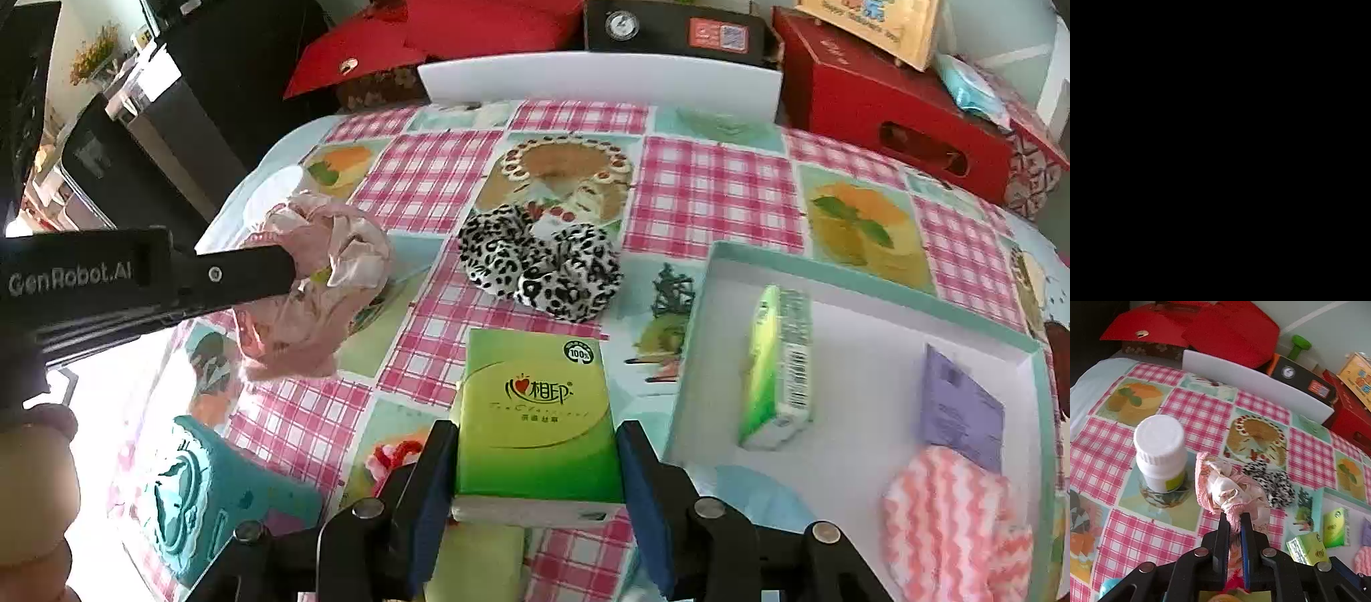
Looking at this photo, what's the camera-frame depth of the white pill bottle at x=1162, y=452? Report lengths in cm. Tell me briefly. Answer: The depth is 14.9 cm.
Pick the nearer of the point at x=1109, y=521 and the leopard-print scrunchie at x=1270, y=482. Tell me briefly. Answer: Pretty sure it's the point at x=1109, y=521.
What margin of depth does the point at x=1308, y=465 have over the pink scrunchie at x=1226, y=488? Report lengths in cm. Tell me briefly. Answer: Depth difference is 19.0 cm.
